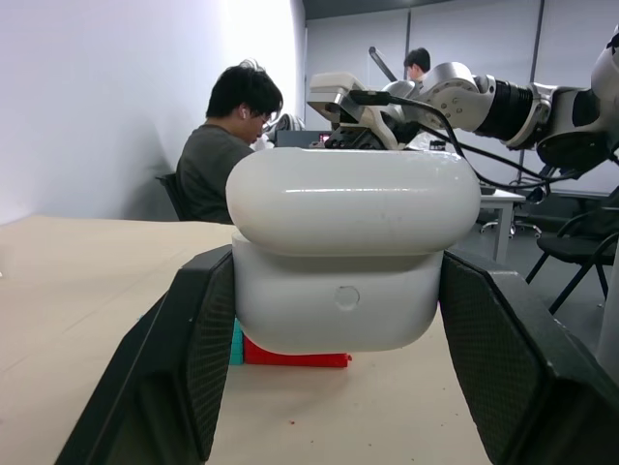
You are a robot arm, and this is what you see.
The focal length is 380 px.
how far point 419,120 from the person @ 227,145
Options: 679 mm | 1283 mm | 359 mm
679 mm
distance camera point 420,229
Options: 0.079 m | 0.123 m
0.079 m
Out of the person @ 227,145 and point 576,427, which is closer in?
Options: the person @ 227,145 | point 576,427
point 576,427
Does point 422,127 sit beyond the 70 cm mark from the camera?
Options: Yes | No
No
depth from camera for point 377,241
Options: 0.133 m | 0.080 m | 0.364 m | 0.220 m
0.080 m
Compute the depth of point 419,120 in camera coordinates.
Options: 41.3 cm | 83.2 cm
41.3 cm
